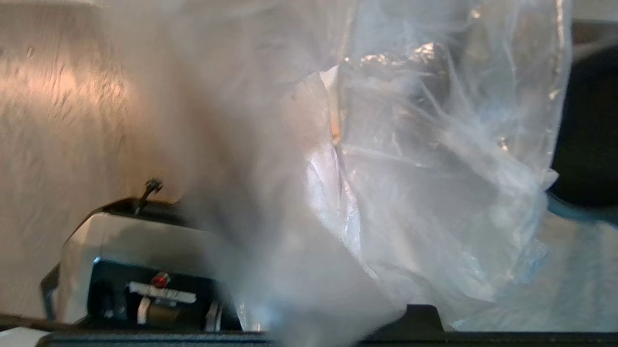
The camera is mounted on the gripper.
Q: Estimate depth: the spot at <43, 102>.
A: 768 millimetres
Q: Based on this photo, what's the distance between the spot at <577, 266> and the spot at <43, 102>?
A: 1356 millimetres
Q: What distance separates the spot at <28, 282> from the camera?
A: 927 millimetres
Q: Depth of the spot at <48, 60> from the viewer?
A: 733 millimetres
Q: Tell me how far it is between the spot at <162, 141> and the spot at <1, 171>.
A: 500 millimetres
